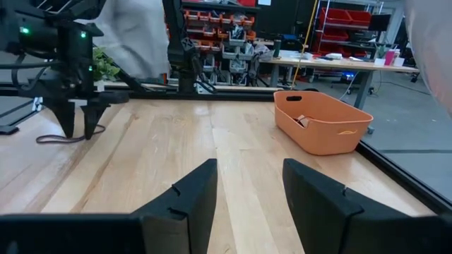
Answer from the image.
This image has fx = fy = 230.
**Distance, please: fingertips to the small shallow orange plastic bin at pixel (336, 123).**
About 14.1 in.

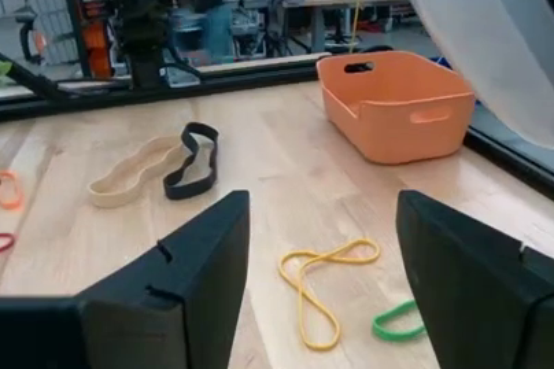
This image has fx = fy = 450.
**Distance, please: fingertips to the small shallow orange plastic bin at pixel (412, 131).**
About 14.8 in.

